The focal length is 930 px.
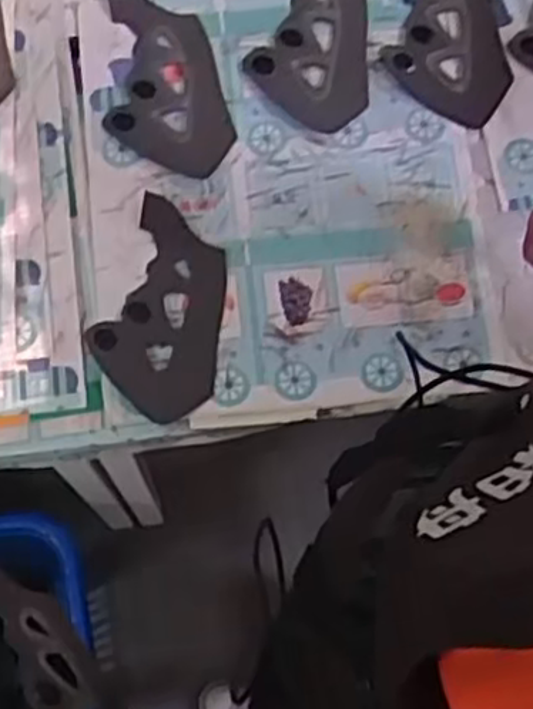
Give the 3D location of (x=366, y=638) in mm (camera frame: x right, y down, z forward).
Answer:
(60, 168, 541)

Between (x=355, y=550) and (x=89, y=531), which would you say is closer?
(x=355, y=550)

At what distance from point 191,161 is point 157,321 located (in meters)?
0.19

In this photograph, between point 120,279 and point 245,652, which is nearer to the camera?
point 120,279

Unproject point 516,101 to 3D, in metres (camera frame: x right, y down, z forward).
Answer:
(0.271, -0.273, 1.052)

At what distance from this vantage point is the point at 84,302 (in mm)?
929

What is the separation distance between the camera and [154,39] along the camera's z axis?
1041 mm

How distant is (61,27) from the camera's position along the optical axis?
1061 millimetres

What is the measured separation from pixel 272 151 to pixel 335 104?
0.09 m

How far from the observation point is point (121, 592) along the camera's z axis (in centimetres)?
161.7

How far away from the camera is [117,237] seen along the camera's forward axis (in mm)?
957

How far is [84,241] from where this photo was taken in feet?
3.13

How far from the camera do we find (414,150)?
40.32 inches

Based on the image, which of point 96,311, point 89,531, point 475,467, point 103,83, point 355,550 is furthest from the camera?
point 89,531

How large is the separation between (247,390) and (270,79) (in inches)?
14.29

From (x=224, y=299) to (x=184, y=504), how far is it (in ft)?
2.61

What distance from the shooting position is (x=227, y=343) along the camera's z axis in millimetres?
928

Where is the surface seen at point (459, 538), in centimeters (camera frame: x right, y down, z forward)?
(9.1, 8.7, 43.6)

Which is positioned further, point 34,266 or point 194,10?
point 194,10

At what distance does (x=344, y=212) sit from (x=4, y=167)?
35.5cm

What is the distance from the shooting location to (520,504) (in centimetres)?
44.0

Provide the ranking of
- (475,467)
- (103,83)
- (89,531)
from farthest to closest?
1. (89,531)
2. (103,83)
3. (475,467)

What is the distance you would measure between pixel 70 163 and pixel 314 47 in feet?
0.97
